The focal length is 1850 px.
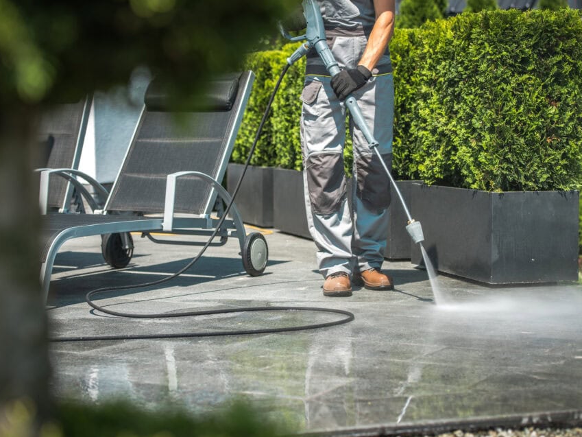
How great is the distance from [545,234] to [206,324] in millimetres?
2967

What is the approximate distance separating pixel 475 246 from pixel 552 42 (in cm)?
129

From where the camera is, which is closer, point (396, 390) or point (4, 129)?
point (4, 129)

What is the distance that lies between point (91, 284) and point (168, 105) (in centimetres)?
850

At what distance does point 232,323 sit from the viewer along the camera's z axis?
876cm

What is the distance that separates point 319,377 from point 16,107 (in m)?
3.76

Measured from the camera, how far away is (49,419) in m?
3.23

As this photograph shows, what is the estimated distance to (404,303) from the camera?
32.5 ft

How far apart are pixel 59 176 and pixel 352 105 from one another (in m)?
4.00

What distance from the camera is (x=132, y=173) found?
12551mm

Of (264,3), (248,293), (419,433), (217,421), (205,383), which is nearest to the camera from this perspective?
(264,3)

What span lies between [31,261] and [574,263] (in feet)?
27.2

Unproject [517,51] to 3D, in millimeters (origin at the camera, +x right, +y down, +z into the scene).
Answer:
(1330, -980, 10875)

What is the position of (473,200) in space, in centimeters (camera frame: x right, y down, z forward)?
(109, -11, 1113)

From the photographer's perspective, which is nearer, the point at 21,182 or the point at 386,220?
the point at 21,182

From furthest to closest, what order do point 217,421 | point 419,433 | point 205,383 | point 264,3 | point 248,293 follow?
1. point 248,293
2. point 205,383
3. point 419,433
4. point 217,421
5. point 264,3

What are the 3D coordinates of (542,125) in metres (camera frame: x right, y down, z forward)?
(1.48, -0.55, 10.94)

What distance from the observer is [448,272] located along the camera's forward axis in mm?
11669

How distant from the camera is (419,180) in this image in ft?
43.2

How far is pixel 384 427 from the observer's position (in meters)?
5.42

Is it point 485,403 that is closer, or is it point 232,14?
point 232,14

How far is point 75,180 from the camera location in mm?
12359

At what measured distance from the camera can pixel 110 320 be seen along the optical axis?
8952 millimetres
